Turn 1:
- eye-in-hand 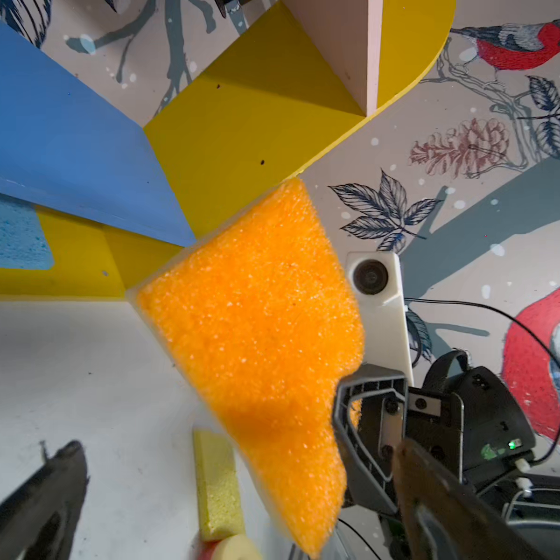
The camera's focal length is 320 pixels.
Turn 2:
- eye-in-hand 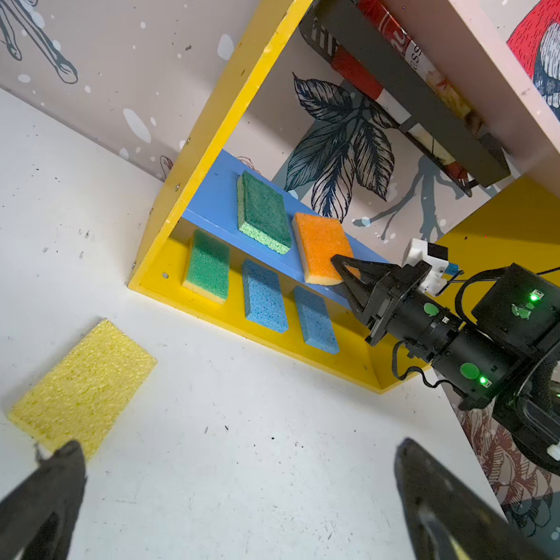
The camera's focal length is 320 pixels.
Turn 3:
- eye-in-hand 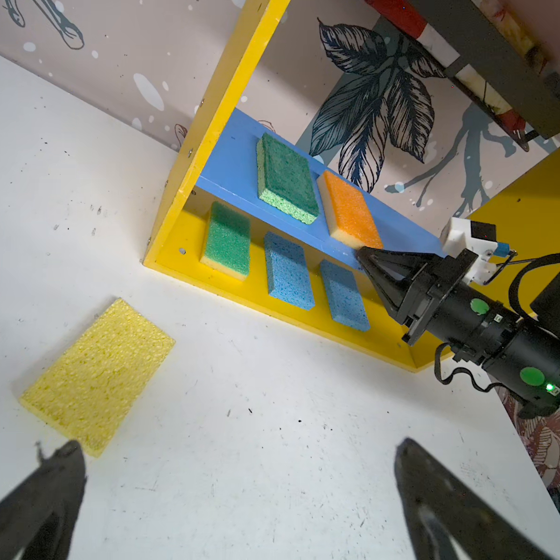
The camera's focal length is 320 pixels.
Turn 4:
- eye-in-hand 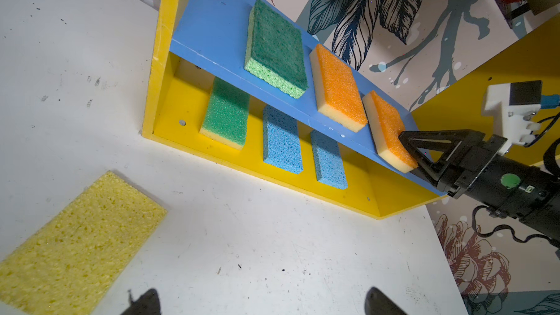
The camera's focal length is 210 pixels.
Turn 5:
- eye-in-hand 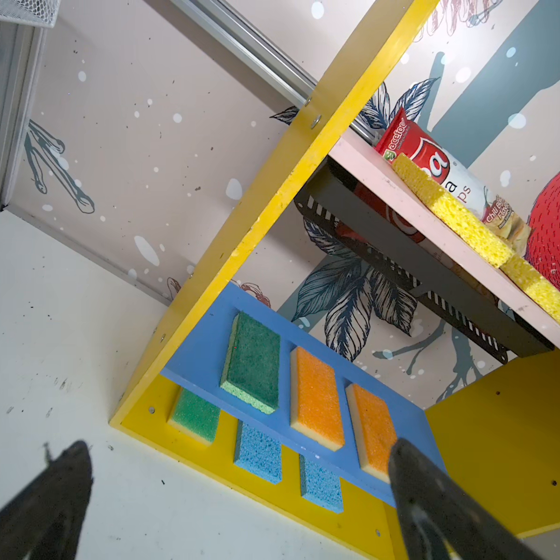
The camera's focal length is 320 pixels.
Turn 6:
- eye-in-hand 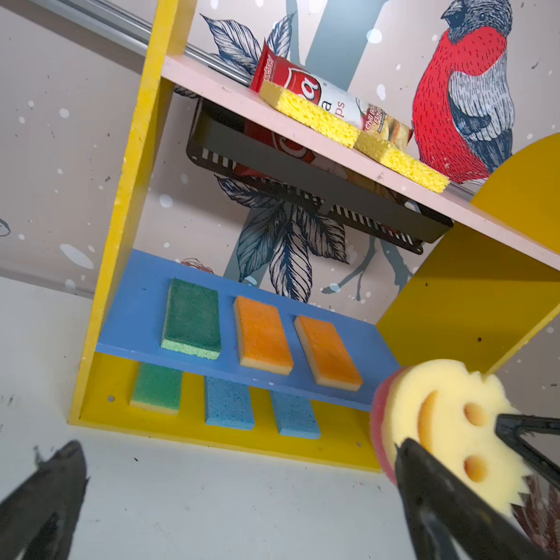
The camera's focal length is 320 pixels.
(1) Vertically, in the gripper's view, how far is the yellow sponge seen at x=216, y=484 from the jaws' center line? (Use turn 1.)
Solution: down: 32.5 centimeters
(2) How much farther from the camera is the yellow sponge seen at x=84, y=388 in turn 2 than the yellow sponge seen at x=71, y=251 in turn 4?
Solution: 11.1 centimeters
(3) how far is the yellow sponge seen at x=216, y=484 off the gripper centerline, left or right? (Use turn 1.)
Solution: left: 2.6 centimeters
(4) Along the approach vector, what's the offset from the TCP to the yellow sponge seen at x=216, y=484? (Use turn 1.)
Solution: roughly 19.0 centimeters
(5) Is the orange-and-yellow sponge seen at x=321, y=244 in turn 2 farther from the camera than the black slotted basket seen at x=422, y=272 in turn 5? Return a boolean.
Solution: true
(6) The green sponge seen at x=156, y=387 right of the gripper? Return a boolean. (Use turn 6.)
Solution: false
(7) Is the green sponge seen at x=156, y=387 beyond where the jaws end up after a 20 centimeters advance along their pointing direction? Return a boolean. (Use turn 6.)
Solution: true
